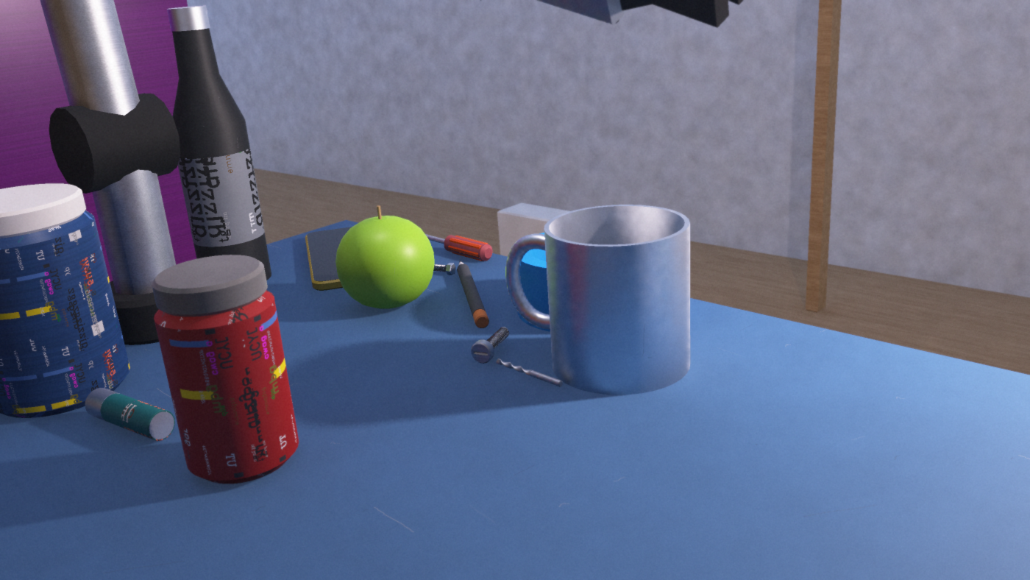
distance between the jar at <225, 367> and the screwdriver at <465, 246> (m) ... 0.378
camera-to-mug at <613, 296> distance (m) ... 0.528
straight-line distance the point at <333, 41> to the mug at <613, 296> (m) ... 3.984
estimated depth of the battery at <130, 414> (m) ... 0.537
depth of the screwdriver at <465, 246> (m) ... 0.812
